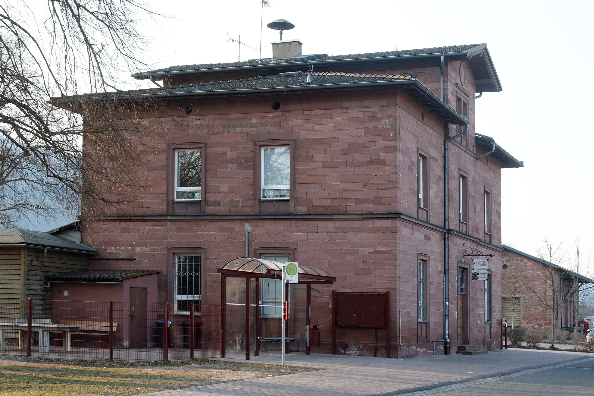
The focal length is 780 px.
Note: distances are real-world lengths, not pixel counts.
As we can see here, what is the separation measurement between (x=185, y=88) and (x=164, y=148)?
2161 millimetres

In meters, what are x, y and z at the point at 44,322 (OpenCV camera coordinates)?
(-6.54, 3.23, 20.19)

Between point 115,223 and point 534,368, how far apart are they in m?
13.6

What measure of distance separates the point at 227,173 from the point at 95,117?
918cm

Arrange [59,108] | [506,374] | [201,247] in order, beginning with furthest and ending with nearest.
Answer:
[201,247], [506,374], [59,108]

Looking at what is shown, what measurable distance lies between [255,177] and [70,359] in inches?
314

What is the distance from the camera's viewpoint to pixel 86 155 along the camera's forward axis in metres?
15.5

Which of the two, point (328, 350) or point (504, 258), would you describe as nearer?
point (328, 350)

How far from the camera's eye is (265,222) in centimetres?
2331

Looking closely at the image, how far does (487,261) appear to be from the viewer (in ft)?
93.7

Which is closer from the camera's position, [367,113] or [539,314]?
[367,113]

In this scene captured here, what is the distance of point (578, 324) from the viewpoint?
52.5m

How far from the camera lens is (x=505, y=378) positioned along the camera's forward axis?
1881cm

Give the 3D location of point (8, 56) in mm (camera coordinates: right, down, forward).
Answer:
(-4851, -2371, 13138)

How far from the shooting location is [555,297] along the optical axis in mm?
46541

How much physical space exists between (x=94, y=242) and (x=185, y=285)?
3.40 m

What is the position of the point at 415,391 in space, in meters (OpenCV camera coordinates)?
(2.27, 3.71, 14.98)

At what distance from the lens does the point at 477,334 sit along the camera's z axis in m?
30.9

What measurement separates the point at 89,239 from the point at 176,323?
4.27m

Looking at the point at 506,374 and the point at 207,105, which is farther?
the point at 207,105

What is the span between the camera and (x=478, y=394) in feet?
47.6

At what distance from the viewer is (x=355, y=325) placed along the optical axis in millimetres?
21872

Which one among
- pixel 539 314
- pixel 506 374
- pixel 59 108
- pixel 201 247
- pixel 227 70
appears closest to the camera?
pixel 59 108
